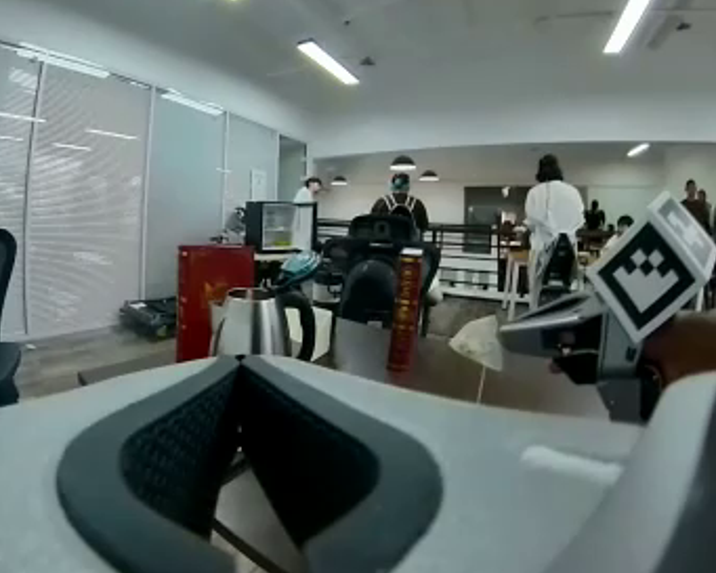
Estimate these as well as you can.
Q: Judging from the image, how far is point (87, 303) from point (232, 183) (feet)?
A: 7.3 ft
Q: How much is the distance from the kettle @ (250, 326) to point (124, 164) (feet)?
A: 8.9 ft
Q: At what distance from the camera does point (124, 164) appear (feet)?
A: 7.1 ft
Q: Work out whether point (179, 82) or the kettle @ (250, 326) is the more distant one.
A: point (179, 82)
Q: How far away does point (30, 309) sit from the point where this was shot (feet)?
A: 5.4 ft
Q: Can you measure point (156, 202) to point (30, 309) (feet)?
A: 5.1 ft
